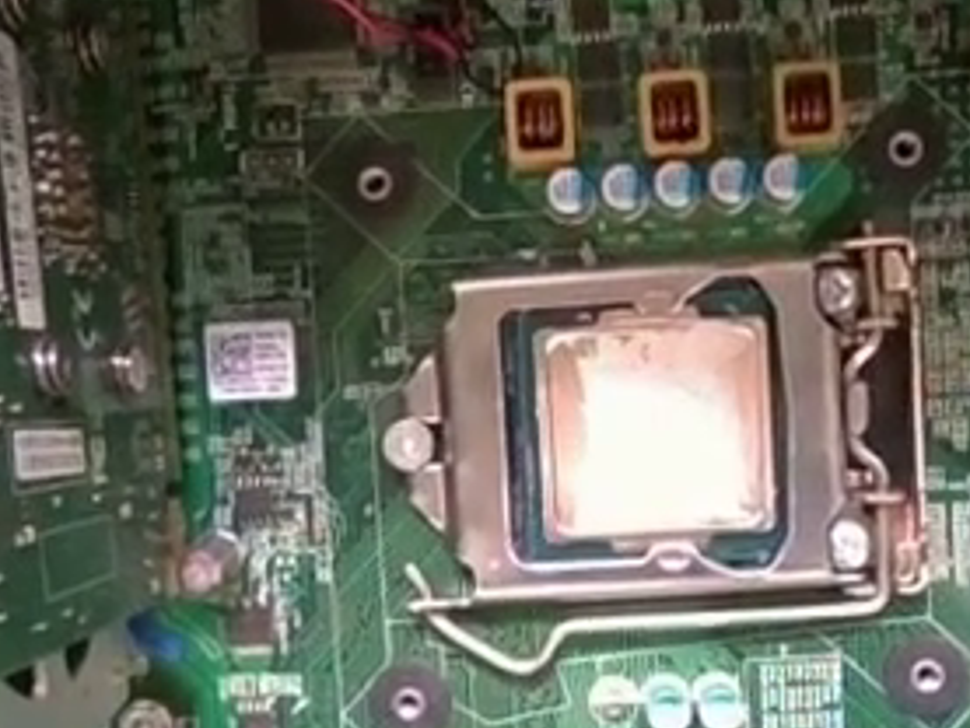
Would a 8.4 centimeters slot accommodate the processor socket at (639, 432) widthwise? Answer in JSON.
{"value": true}
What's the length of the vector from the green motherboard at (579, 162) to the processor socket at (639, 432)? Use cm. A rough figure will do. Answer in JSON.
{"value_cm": 4}
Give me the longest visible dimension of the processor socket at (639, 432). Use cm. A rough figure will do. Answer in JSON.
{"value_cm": 7}
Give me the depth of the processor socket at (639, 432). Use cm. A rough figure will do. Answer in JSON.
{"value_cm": 19}
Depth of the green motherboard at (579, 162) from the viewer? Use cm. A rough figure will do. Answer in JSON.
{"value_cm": 20}
